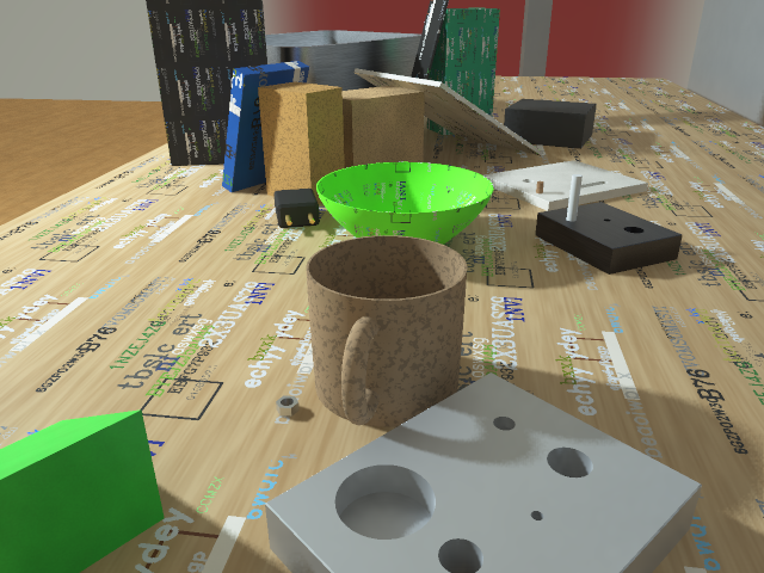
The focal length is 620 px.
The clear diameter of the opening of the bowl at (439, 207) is 135 millimeters.
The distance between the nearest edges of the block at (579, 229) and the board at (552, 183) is 46 millimeters.
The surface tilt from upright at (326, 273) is 0 deg.
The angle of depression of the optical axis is 26 deg.
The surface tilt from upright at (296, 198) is 89 deg.
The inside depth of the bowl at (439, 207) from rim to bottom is 41 millimeters.
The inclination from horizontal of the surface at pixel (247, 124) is 72 deg.
